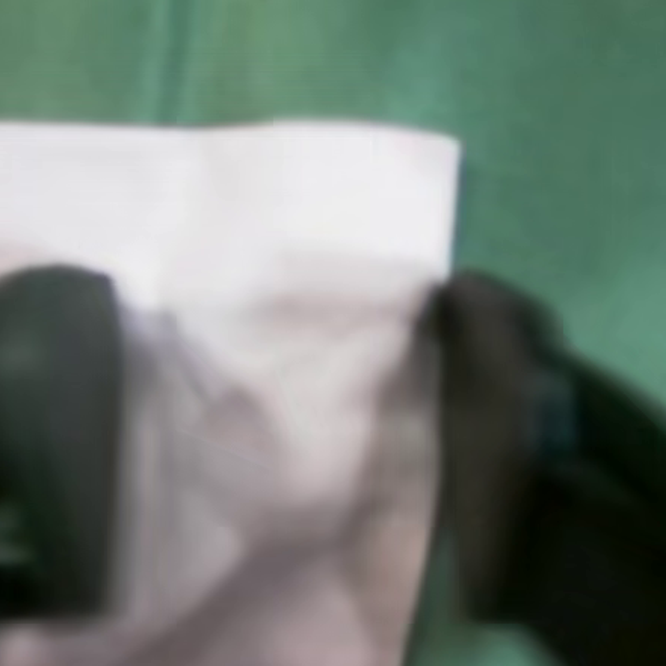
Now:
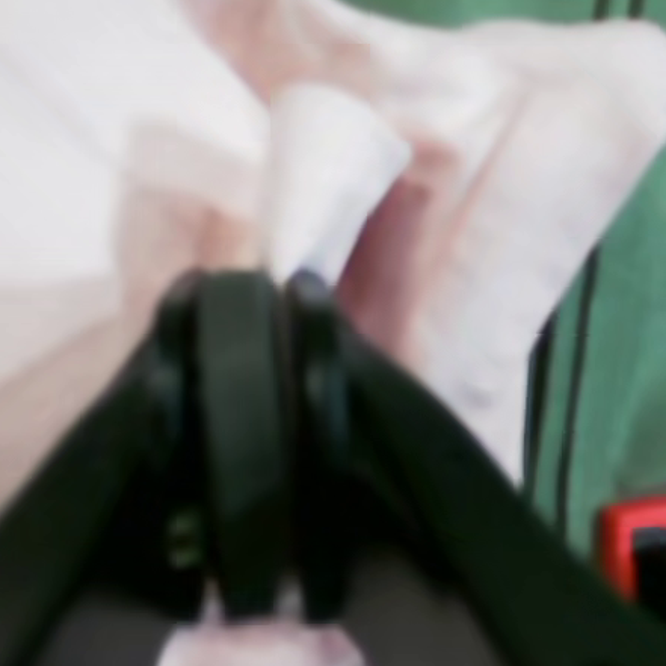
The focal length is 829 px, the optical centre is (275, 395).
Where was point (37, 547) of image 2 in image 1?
on the gripper
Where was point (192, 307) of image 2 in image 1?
on the gripper
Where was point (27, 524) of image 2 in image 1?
on the gripper
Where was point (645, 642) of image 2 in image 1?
on the gripper
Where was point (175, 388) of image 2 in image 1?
on the gripper
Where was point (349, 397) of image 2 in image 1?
on the gripper
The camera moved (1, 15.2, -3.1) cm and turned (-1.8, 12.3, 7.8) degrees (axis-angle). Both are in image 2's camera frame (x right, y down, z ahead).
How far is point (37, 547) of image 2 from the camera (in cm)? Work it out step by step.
Same point in image 1: it moves with the camera, so can't triangulate
Depth: about 7.2 cm
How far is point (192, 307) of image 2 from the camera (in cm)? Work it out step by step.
Same point in image 1: it moves with the camera, so can't triangulate
Depth: about 10.0 cm
